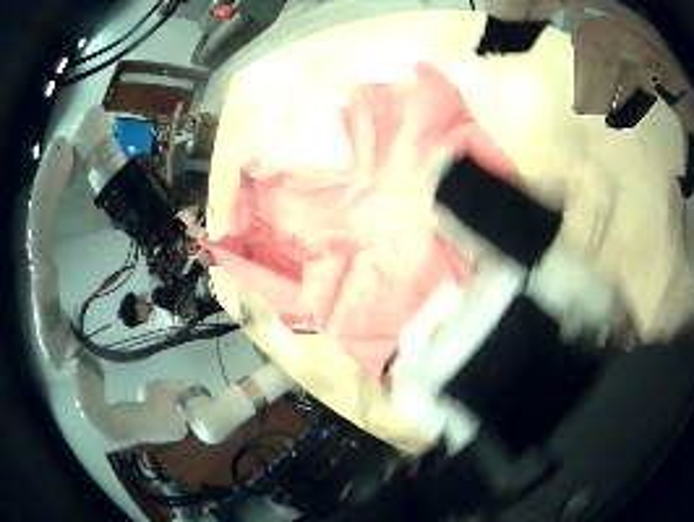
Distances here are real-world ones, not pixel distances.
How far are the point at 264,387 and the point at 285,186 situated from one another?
1.542ft

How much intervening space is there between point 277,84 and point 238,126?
0.168 m

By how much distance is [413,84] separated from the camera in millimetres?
165

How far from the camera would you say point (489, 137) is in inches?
5.71

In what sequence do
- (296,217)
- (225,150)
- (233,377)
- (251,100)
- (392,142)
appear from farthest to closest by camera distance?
(233,377) → (225,150) → (251,100) → (296,217) → (392,142)

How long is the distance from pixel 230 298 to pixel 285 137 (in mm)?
501

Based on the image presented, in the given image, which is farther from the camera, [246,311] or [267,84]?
[246,311]

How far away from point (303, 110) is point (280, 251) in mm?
246

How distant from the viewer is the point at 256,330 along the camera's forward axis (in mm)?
509

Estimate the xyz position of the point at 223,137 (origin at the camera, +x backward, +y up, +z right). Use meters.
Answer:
(-0.463, 0.354, -0.378)

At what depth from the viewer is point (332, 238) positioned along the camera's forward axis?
0.909 ft

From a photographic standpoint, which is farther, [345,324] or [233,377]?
[233,377]

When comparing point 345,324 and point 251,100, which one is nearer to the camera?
point 345,324

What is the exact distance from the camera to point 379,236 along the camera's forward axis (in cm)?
23.5

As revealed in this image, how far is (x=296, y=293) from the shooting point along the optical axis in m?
0.284

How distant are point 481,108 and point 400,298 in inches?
8.88

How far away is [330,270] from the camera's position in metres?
0.250

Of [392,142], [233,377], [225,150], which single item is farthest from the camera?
[233,377]

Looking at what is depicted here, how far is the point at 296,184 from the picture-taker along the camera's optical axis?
0.272 metres

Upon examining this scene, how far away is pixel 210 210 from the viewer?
1.876 feet

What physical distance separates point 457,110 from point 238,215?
1.396ft

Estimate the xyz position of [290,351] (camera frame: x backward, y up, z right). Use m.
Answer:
(-0.429, -0.207, -0.131)

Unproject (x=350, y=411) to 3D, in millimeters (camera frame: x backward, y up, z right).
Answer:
(-362, -320, 1)
